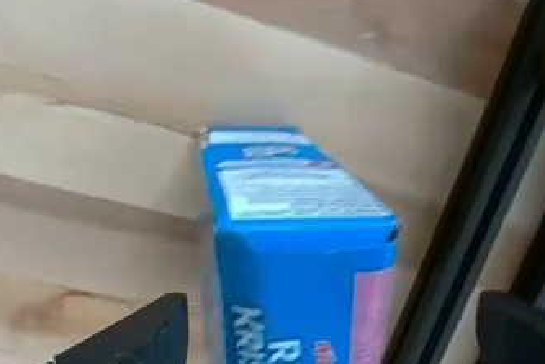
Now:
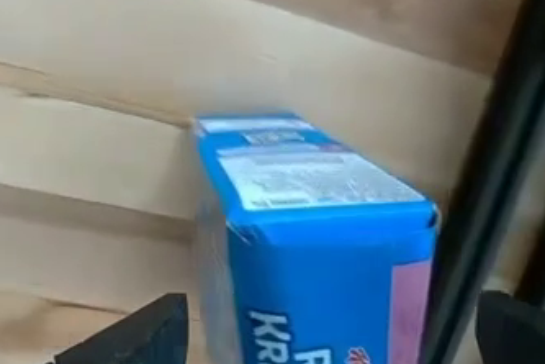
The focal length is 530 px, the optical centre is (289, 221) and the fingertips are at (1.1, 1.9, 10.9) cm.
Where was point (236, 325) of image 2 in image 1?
[221, 317]
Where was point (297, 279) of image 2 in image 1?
[272, 280]
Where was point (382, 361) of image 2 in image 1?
[345, 354]
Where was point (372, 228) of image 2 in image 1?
[338, 239]
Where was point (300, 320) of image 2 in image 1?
[274, 315]
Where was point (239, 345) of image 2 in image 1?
[223, 334]
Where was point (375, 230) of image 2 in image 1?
[341, 241]
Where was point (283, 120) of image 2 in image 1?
[284, 134]
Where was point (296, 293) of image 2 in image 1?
[271, 291]
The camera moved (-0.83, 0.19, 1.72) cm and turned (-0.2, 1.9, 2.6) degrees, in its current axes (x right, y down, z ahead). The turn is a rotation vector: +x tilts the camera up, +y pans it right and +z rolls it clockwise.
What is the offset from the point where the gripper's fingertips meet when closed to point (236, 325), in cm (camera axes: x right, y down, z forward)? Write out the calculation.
In image 1: (221, 317)
Lens distortion: small
Without the rotation = (221, 317) rotated by (0.2, -1.9, -2.6) degrees = (208, 319)
Parallax in x = 208 - 236 = -28 px
Pixels from centre = 208 - 289 = -81 px
Depth = (focal length · move right - pixels from centre · move ahead) / parallax = (530 · (-0.83) - (-81) · 1.72) / (-28) = (-439.9 - (-139.32)) / (-28) = -300.58 / (-28) = 10.7 cm
Right of the camera = (x - centre x) · depth / focal length = (236 - 289) · 10.7 / 530 = -1.1 cm
Down from the camera = (y - centre y) · depth / focal length = (325 - 221) · 10.7 / 530 = 2.1 cm
From the fingertips = (right, down, depth) - fingertips = (-1.1, 2.1, 10.7) - (1.1, 1.9, 10.9) = (-2.2, 0.2, -0.2) cm
Is that point where the fingertips would close? maybe
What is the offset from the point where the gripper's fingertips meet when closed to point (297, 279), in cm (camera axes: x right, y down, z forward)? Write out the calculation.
In image 1: (272, 280)
Lens distortion: small
Without the rotation = (272, 280) rotated by (0.2, -1.9, -2.6) degrees = (257, 279)
Parallax in x = 257 - 297 = -40 px
Pixels from centre = 257 - 289 = -32 px
Depth = (focal length · move right - pixels from centre · move ahead) / parallax = (530 · (-0.83) - (-32) · 1.72) / (-40) = (-439.9 - (-55.04)) / (-40) = -384.86 / (-40) = 9.6 cm
Right of the camera = (x - centre x) · depth / focal length = (297 - 289) · 9.6 / 530 = 0.1 cm
Down from the camera = (y - centre y) · depth / focal length = (279 - 221) · 9.6 / 530 = 1.1 cm
From the fingertips = (right, down, depth) - fingertips = (0.1, 1.1, 9.6) - (1.1, 1.9, 10.9) = (-1.0, -0.8, -1.3) cm
Is that point where the fingertips would close? maybe
